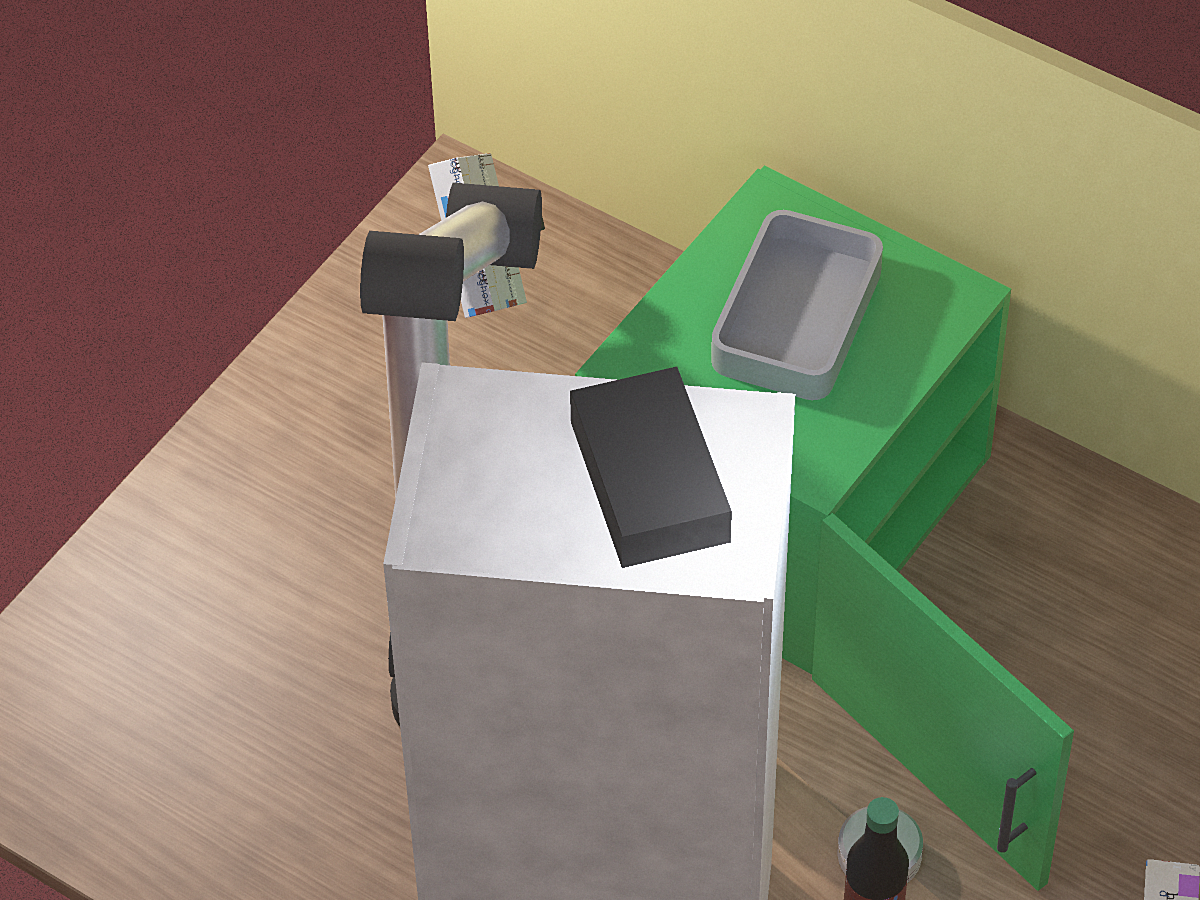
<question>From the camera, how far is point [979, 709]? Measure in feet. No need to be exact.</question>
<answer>Point [979, 709] appears at a camera distance of 11 feet.</answer>
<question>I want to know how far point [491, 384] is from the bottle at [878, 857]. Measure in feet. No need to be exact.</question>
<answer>Point [491, 384] and the bottle at [878, 857] sit about 2 feet from each other.</answer>
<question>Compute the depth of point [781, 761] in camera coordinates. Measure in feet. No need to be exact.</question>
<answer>Seen from the camera, point [781, 761] lies at a depth of 12 feet.</answer>
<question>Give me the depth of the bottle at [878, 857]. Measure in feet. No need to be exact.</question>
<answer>The bottle at [878, 857] is at a depth of 11 feet.</answer>
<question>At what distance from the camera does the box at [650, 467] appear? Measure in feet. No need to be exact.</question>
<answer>The distance between the camera and the box at [650, 467] comes out to 10 feet.</answer>
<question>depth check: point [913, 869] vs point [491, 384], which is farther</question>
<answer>Between point [491, 384] and point [913, 869], the one that lies farther from the camera is point [913, 869].</answer>
